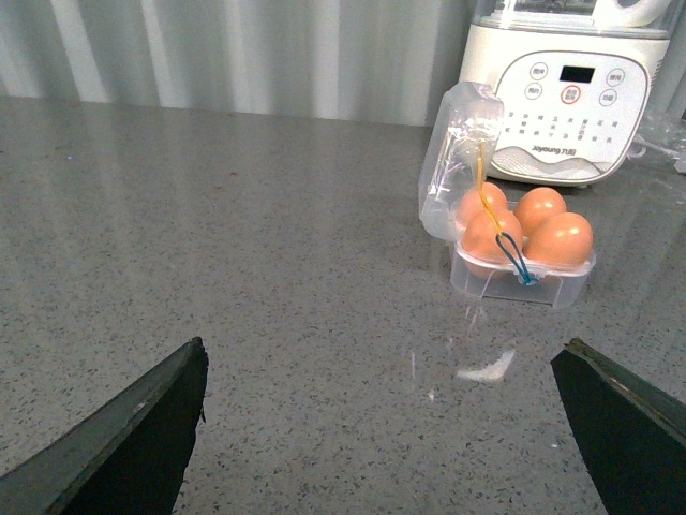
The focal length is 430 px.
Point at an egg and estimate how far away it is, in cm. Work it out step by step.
Pixel: (561, 241)
Edges: (551, 266), (571, 212)
Size in the image = √((571 - 551)² + (266 - 212)²) = 58 px
Real size ≈ 4.3 cm
Depth = focal length × real size / size in the image = 430 × 4.3 / 58 = 31.9 cm
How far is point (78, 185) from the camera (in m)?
0.468
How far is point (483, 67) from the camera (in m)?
0.470
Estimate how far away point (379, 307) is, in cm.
31.3
